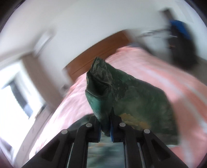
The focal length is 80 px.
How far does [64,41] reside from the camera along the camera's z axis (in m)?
1.642

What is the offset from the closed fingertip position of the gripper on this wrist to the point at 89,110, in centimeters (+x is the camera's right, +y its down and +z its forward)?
(-11.7, 12.7, 44.9)

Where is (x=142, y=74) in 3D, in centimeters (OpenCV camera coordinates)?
(30.4, -11.9, 57.5)

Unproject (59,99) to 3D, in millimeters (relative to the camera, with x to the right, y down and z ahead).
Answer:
(-1427, 345, 2222)

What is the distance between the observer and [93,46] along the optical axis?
5.300 feet

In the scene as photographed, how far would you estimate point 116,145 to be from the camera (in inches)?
8.56

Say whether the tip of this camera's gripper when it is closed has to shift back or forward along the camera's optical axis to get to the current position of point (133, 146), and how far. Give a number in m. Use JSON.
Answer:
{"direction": "back", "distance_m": 0.085}

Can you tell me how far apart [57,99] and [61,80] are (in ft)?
1.984

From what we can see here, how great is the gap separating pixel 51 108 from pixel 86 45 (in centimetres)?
193.7

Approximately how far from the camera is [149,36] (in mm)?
1093

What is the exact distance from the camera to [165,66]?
1.491ft

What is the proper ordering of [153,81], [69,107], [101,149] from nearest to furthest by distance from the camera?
[101,149]
[153,81]
[69,107]

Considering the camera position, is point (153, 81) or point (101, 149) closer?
point (101, 149)

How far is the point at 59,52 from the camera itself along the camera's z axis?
1.786 m

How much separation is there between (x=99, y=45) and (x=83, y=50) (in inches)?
17.49

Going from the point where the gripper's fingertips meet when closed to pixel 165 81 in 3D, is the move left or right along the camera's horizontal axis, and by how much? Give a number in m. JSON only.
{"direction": "right", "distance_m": 0.338}

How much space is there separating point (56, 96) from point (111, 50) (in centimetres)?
206.4

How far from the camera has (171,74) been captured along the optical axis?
33.8 cm

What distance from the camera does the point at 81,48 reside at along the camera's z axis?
68.20 inches

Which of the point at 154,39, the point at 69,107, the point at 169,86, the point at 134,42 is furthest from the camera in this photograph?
the point at 134,42

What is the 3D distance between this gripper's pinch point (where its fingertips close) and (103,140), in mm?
207

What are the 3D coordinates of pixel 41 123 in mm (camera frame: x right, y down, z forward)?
(-1693, 944, 1480)

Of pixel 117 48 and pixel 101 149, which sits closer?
pixel 101 149

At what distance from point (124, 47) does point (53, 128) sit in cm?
176.9

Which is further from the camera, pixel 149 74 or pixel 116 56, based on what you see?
pixel 116 56

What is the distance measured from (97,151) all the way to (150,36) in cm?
176.3

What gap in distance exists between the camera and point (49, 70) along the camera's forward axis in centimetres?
204.0
